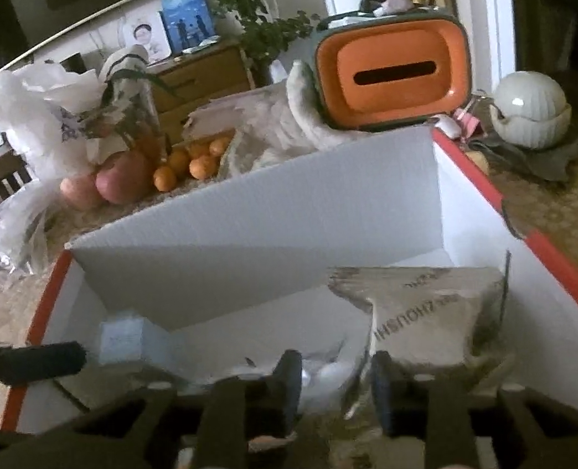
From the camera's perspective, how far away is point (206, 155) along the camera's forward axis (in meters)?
0.541

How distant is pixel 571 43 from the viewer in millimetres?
1658

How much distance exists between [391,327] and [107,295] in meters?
0.227

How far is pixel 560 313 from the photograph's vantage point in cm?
14.5

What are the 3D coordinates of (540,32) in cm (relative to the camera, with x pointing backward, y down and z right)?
(-131.6, -86.3, 99.7)

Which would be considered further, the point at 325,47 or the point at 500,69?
the point at 500,69

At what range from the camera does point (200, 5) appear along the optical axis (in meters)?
1.638

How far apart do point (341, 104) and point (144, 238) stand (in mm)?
300

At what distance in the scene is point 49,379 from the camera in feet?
0.657

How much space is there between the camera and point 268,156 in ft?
1.615

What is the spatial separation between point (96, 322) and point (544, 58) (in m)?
1.894

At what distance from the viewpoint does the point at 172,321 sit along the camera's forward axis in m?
0.318

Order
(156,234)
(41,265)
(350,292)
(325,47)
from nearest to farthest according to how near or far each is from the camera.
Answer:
(350,292)
(156,234)
(325,47)
(41,265)

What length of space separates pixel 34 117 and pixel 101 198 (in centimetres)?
17.5

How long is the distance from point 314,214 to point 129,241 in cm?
13.1

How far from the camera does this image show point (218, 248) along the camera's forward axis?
0.289m

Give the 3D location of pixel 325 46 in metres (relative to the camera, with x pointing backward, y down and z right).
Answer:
(-0.434, -0.216, 0.037)

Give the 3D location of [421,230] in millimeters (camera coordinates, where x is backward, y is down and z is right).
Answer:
(-298, -3, 99)

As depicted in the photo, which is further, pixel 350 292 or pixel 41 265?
pixel 41 265

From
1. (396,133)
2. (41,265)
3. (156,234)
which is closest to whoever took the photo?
(396,133)

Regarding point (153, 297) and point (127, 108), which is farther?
point (127, 108)

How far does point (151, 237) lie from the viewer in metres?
0.277

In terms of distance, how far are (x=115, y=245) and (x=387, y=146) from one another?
199 mm
